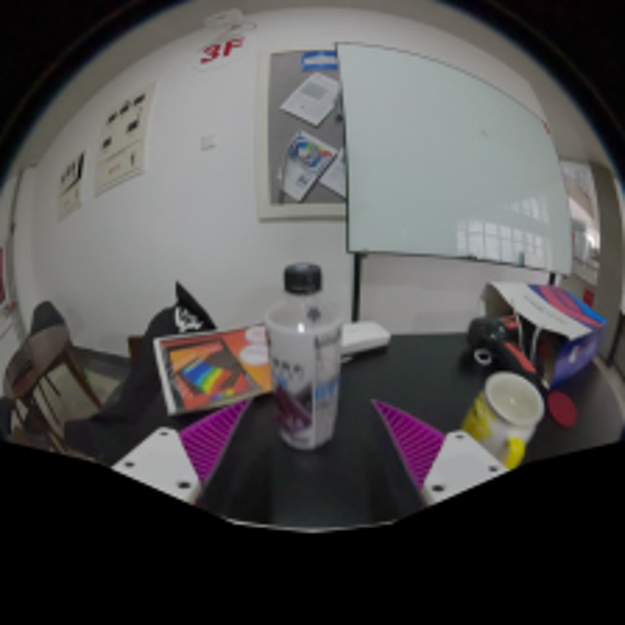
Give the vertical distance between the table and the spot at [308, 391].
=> around 9.0 cm
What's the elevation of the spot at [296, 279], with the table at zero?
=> around 18.2 cm
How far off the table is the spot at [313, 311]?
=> around 15.7 cm
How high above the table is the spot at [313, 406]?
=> around 7.1 cm
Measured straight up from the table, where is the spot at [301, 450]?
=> around 0.0 cm
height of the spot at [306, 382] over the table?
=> around 10.1 cm
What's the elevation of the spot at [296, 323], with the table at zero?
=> around 15.1 cm
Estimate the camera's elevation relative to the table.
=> around 23.1 cm
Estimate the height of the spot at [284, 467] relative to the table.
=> around 0.0 cm
